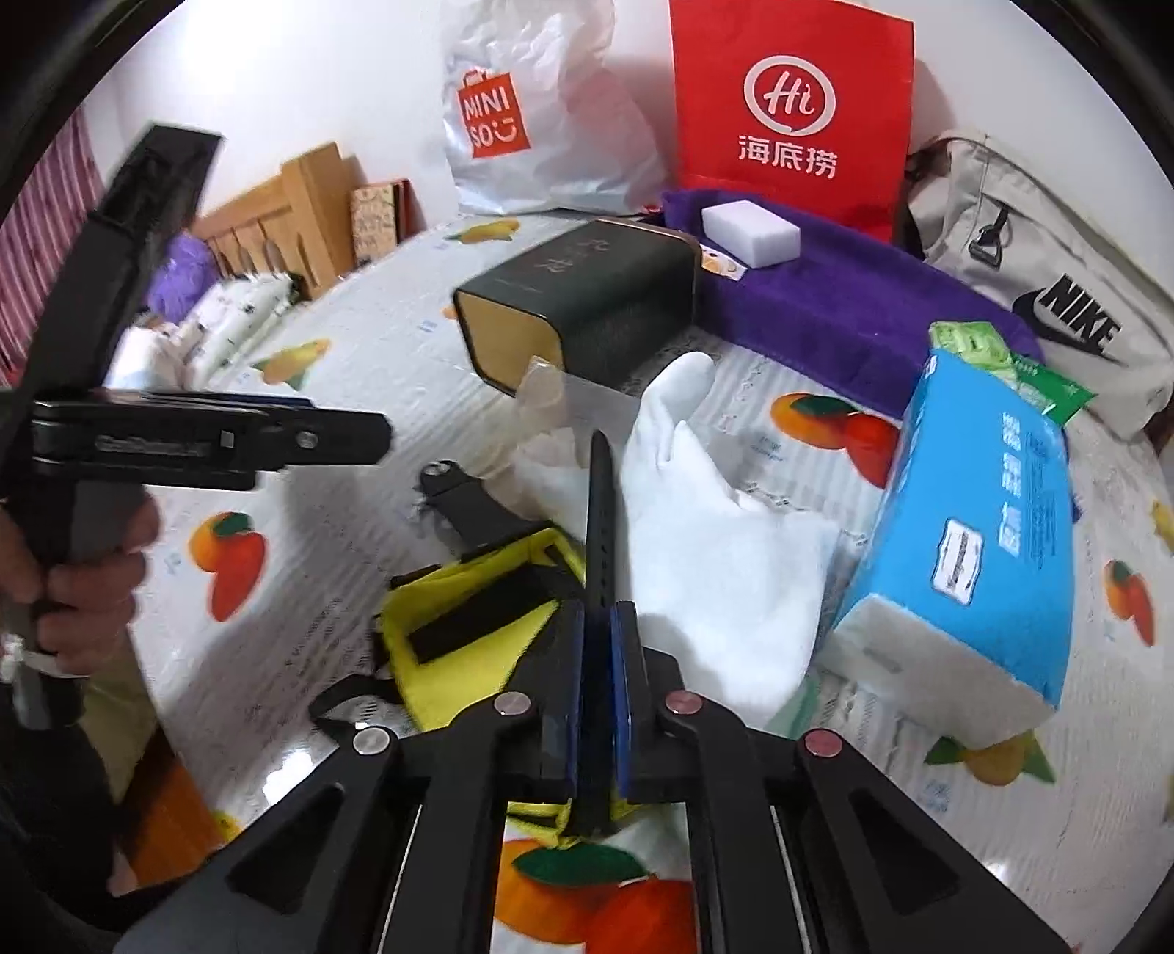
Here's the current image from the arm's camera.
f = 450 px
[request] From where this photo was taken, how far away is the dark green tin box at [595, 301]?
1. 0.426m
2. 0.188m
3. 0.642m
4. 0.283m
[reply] 2
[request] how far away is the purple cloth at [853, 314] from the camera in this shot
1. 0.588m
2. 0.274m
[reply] 2
